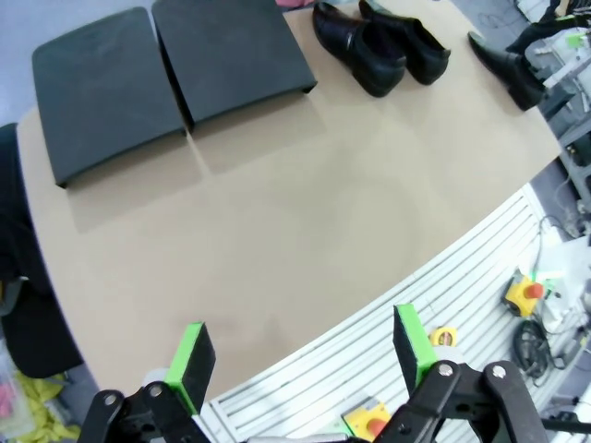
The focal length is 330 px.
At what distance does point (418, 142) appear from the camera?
2.005 feet

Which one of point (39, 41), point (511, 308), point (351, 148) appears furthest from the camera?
point (39, 41)

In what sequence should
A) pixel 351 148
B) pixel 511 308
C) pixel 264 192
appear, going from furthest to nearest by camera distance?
pixel 511 308, pixel 351 148, pixel 264 192

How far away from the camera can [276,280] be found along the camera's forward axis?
487mm

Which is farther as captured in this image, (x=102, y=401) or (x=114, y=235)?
(x=114, y=235)

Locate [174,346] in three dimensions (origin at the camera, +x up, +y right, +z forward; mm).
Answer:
(-169, -174, 430)

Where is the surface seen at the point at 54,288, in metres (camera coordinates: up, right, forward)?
(-0.093, -0.368, 0.409)

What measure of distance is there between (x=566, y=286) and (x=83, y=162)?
1.071m

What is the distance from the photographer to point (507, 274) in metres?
0.746

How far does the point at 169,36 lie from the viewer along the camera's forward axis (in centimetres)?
44.7

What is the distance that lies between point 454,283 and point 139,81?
74.3 cm

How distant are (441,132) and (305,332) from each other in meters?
0.480

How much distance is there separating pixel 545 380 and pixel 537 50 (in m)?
3.449

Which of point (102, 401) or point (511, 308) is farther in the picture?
point (511, 308)

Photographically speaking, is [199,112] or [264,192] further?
[264,192]

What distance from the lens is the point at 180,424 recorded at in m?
0.091

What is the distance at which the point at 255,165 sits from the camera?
527 mm

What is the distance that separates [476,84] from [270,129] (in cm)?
55.9

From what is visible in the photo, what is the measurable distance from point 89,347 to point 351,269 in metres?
0.418

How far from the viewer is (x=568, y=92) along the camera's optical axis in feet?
5.537

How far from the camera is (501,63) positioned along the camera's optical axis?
0.702m

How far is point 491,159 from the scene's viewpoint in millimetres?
650

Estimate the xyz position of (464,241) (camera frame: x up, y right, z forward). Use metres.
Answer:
(-0.035, 0.402, 0.739)
